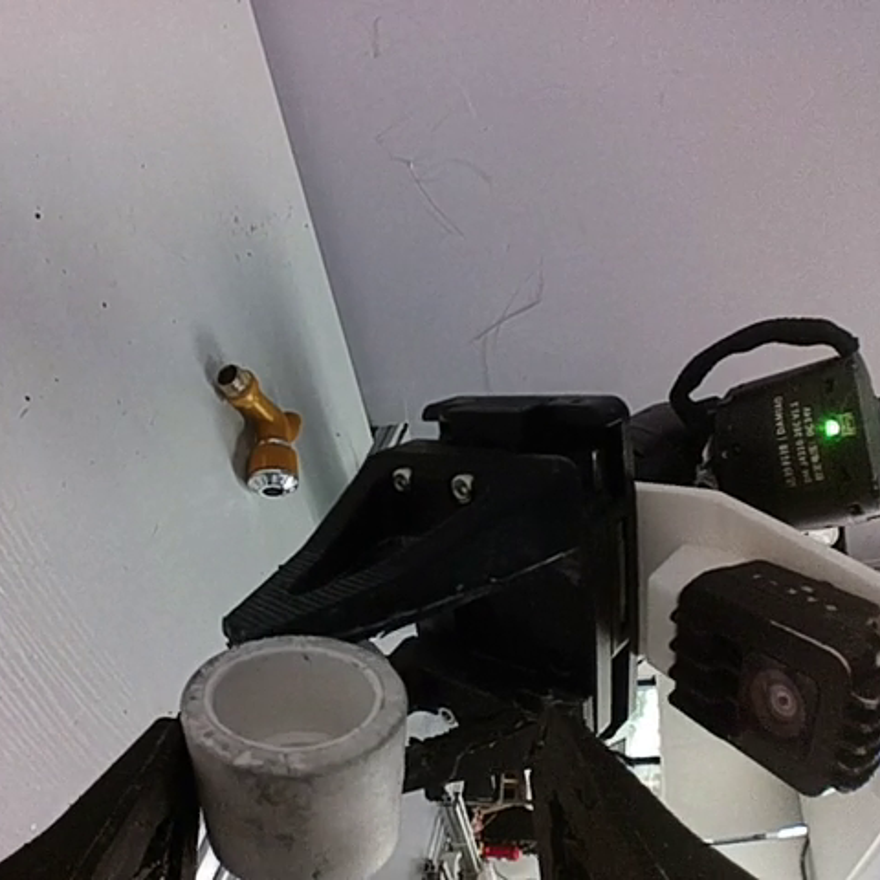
Please give the horizontal and the vertical move that line up the jaws with the stubby white pipe fitting. Tell me briefly. It needs 1.3 cm left and 0.5 cm up.
Camera distance of the stubby white pipe fitting? Tell me briefly. That's 9.3 cm.
